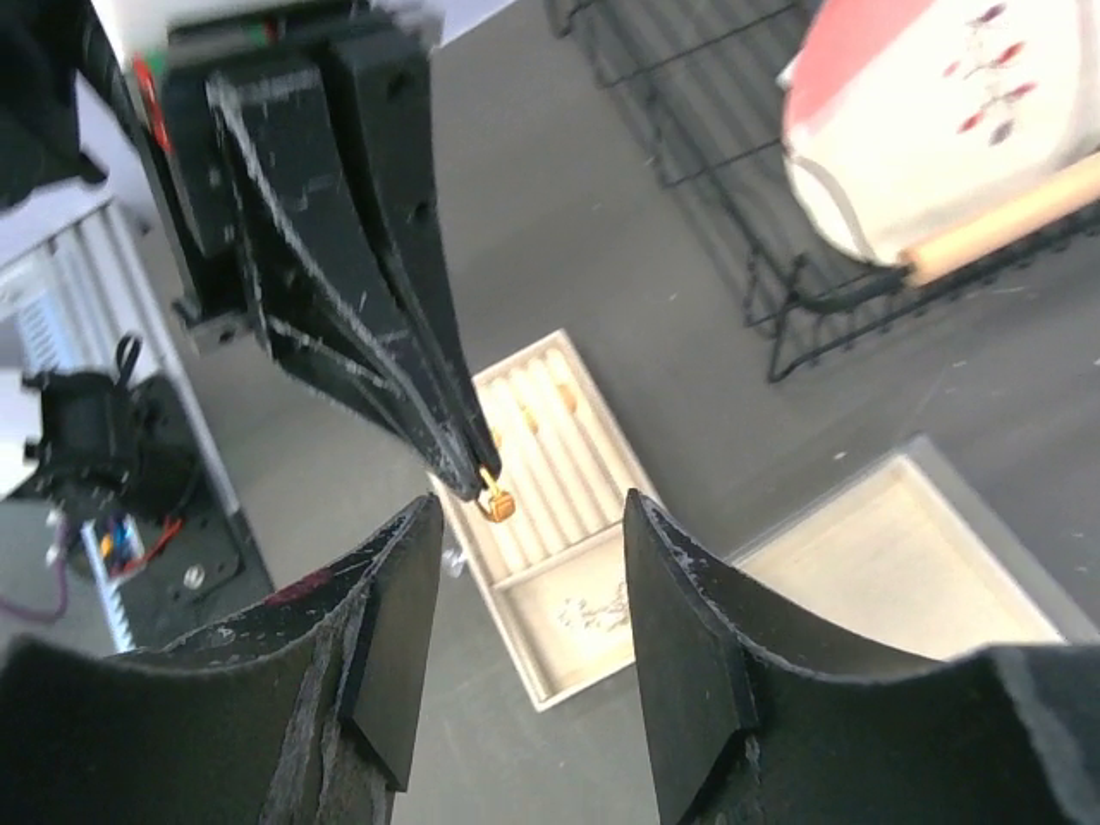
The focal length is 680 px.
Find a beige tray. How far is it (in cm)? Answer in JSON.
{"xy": [547, 566], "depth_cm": 45.9}
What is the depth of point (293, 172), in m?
0.15
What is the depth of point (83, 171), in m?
0.22
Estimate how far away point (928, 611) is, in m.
0.38
